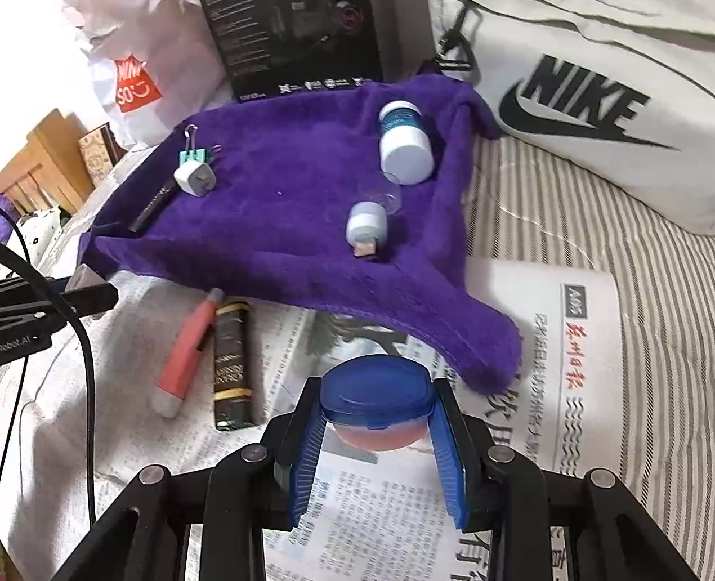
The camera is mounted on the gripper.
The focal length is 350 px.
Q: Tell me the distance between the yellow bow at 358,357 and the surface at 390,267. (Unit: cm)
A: No yellow bow visible
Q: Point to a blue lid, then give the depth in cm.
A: 378,393, 10.5 cm
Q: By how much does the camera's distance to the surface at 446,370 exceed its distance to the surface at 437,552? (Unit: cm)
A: 5.2
